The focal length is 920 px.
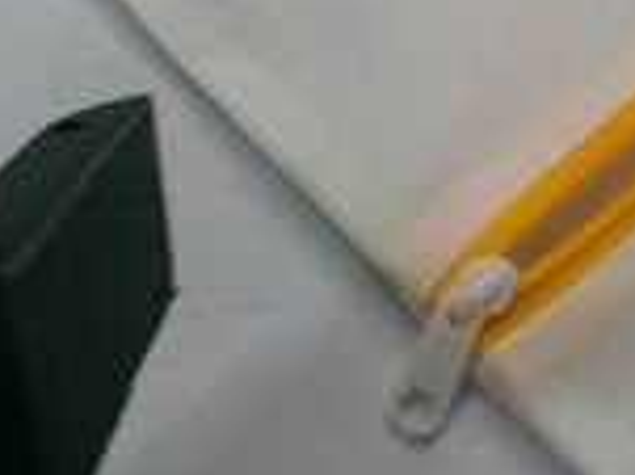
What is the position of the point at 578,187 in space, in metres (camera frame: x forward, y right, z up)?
(0.143, 0.042, 0.008)

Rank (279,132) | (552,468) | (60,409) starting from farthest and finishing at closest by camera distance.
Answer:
(279,132) → (552,468) → (60,409)

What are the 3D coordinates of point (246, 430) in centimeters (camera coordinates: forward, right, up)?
(13.4, -1.0, -2.8)

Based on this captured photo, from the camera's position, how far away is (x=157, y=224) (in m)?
0.102

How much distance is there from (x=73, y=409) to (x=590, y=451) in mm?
77

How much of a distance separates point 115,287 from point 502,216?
7.1 cm

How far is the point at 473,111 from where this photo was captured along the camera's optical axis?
0.152 metres

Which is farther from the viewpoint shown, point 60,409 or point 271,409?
point 271,409

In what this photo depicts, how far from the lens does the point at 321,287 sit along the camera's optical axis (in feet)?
0.466

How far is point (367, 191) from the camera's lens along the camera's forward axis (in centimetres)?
14.7

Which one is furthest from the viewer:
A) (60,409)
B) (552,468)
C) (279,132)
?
(279,132)

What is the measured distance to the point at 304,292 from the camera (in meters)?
0.142

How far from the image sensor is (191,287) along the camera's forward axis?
5.66 inches

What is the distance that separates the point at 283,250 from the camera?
0.145 metres

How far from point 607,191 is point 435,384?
0.042 m

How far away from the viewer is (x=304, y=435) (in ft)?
0.437

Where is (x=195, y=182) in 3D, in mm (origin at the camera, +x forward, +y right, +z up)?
(151, -19, 9)

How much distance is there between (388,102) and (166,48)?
0.133 feet

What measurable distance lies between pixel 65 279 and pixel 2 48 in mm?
97

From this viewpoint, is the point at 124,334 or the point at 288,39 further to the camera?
the point at 288,39

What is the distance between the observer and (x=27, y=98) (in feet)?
0.522

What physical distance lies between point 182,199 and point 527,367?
0.060 metres

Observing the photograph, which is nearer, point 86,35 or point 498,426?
point 498,426
